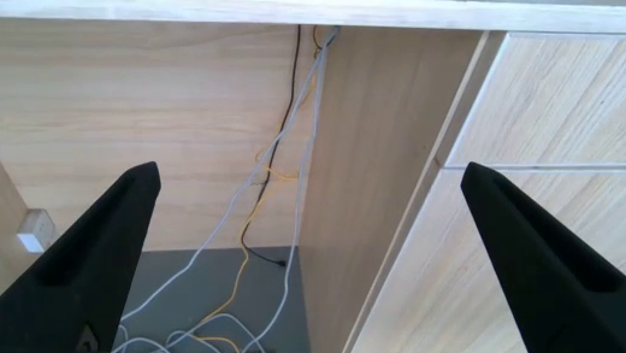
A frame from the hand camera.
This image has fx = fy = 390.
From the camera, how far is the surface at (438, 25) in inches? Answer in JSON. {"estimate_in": 11.6}
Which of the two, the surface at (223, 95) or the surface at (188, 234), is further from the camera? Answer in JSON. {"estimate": "surface at (188, 234)"}
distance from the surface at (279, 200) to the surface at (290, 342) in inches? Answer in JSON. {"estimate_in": 15.0}
